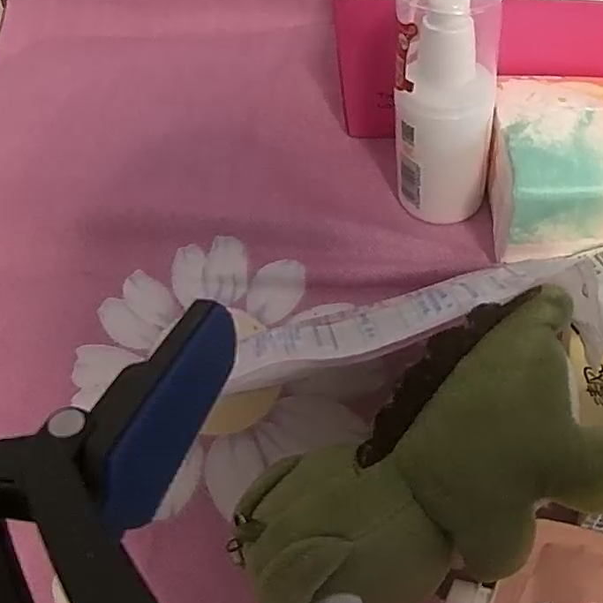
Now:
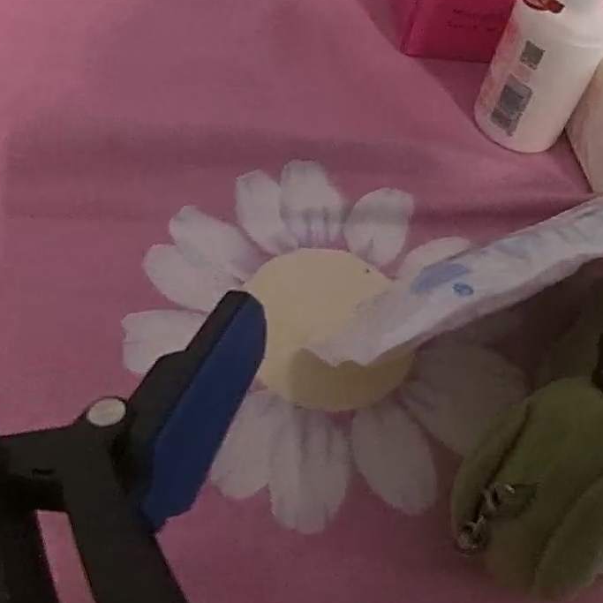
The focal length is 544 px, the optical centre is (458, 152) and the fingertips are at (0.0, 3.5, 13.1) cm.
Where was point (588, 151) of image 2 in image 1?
[492, 219]
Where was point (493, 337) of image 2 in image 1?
[348, 395]
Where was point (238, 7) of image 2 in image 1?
[212, 102]
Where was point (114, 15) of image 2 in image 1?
[117, 116]
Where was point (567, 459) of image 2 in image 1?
[293, 514]
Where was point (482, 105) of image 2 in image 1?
[398, 180]
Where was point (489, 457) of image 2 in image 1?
[253, 486]
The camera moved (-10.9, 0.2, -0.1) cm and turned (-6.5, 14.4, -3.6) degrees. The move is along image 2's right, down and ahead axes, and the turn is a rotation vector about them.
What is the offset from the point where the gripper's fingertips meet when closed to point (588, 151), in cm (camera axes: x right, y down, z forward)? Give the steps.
Same point in image 1: (492, 219)
Lens distortion: small
Without the rotation = (492, 219) rotated by (6.5, -14.4, 3.6) degrees = (352, 155)
Shift in x = 352 - 588 = -236 px
Pixels from centre = 352 - 458 = -106 px
Depth = (focal length * move right - pixels from centre * move ahead) / shift = (544 * (-10.9) - (-106) * (-0.1)) / (-236) = (-5929.6 - 10.6) / (-236) = -5940.2 / (-236) = 25.2 cm
Right of the camera = (x - centre x) * depth / focal length = (588 - 458) * 25.2 / 544 = 6.0 cm
Down from the camera = (y - centre y) * depth / focal length = (151 - 152) * 25.2 / 544 = 0.0 cm
From the fingertips = (right, down, depth) - fingertips = (6.0, 0.0, 25.2) - (0.0, 3.5, 13.1) = (6.0, -3.5, 12.1) cm
Between the fingers? no
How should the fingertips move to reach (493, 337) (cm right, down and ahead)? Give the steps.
Same point in image 1: (348, 395)
Lens distortion: noticeable, but triangulation still works here
Without the rotation = (348, 395) rotated by (6.5, -14.4, 3.6) degrees = (189, 330)
Shift in x = 189 - 493 = -304 px
Pixels from centre = 189 - 458 = -269 px
Depth = (focal length * move right - pixels from centre * move ahead) / shift = (544 * (-10.9) - (-269) * (-0.1)) / (-304) = (-5929.6 - 26.9) / (-304) = -5956.5 / (-304) = 19.6 cm
Right of the camera ~ 1.3 cm
Down from the camera ~ 7.0 cm
From the fingertips = (right, down, depth) - fingertips = (1.3, 7.0, 19.6) - (0.0, 3.5, 13.1) = (1.3, 3.5, 6.5) cm
Between the fingers? no
